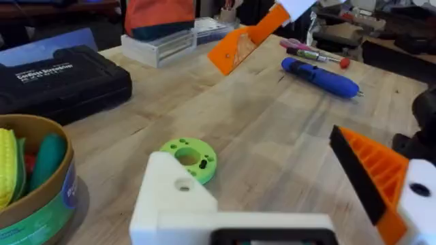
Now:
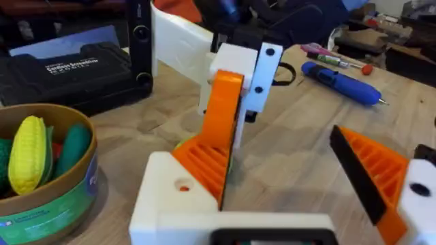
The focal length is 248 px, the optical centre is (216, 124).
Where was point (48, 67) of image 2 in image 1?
[18, 74]
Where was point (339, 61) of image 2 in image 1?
[318, 56]
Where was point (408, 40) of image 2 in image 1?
[382, 32]
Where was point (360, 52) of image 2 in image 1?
[337, 45]
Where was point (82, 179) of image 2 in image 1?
[58, 191]
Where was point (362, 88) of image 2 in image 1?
[341, 81]
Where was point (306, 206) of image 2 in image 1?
[291, 202]
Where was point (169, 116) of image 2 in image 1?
[151, 118]
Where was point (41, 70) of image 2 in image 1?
[11, 78]
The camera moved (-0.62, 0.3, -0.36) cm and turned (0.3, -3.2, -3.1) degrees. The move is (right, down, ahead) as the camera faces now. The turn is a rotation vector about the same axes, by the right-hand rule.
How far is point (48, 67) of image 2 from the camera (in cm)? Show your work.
Same point in image 1: (18, 74)
Lens distortion: small
Without the rotation = (18, 74) rotated by (-0.3, 3.2, 3.1) degrees = (43, 68)
Shift in x = 43 − 48 = -5 px, too small to triangulate
Depth ≈ 42.0 cm
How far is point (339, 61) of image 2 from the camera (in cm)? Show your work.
Same point in image 1: (318, 56)
Lens distortion: small
Without the rotation = (318, 56) rotated by (-0.3, 3.2, 3.1) degrees = (338, 62)
Shift in x = 338 − 339 = -1 px, too small to triangulate
Depth ≈ 76.9 cm
